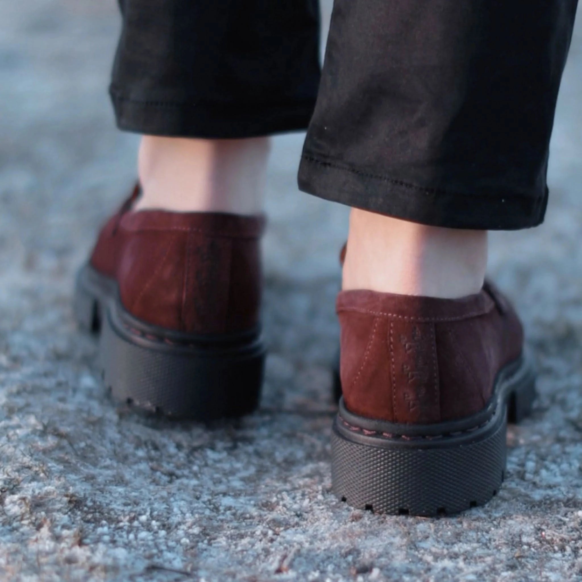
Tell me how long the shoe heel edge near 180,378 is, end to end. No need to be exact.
I make the shoe heel edge near 180,378 about 9 cm.
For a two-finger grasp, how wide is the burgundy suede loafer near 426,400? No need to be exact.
roughly 11 cm
